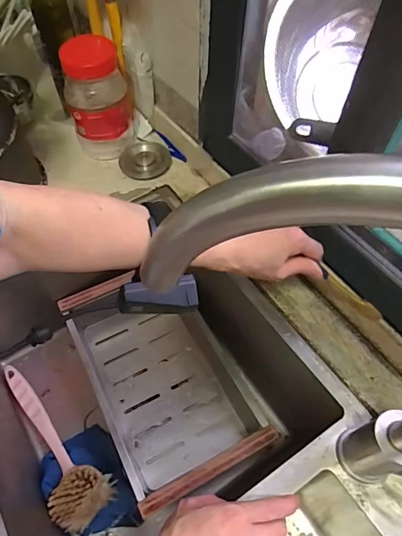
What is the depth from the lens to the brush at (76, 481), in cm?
57.7
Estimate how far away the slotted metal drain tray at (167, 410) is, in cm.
61.5
